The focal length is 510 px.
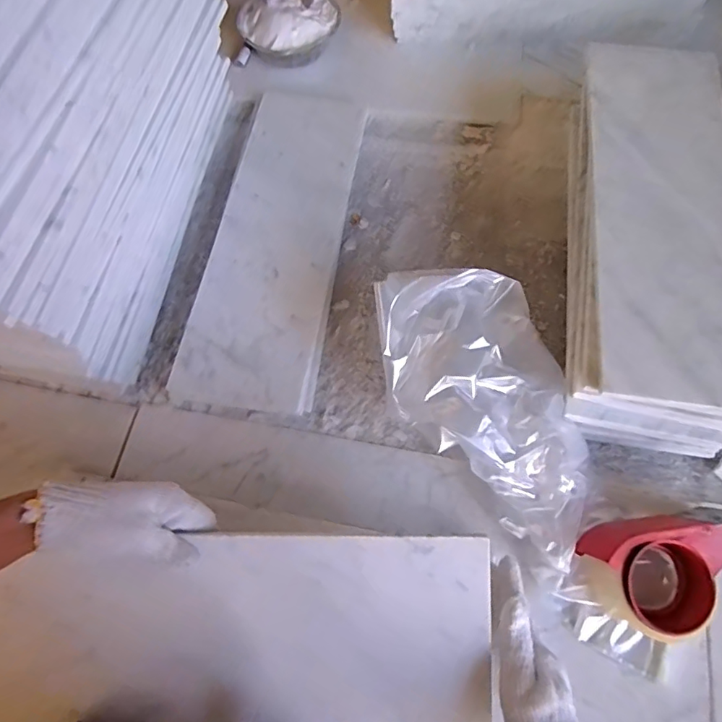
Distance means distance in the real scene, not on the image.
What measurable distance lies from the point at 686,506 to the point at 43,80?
0.699m

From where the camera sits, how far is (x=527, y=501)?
496mm

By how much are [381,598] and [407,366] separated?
0.679 ft

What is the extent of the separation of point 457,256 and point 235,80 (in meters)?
0.447

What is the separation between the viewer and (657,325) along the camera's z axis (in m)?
0.482

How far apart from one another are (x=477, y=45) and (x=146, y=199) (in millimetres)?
573

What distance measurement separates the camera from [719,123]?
0.577 meters

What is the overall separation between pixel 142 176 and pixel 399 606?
1.620ft

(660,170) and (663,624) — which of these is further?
(660,170)

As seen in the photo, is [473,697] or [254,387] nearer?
[473,697]

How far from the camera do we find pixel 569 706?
0.390m

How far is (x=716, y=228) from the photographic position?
51.7cm

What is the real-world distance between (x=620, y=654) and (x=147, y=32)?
74.4 cm

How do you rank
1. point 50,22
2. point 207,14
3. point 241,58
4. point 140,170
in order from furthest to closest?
point 241,58
point 207,14
point 140,170
point 50,22

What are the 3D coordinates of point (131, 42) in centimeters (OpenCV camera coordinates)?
(-21.5, -29.8, 47.0)

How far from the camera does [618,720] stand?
0.468m

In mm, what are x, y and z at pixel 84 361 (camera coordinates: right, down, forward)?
(-276, 1, 508)

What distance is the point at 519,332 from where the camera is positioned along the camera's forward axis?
558mm

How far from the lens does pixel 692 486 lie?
0.546 metres

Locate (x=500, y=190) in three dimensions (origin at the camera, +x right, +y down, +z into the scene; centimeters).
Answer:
(19.3, -23.6, 70.1)

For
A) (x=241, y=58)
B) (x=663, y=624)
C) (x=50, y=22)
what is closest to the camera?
(x=50, y=22)

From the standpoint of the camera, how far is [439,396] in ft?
1.575

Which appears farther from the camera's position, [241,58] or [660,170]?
[241,58]
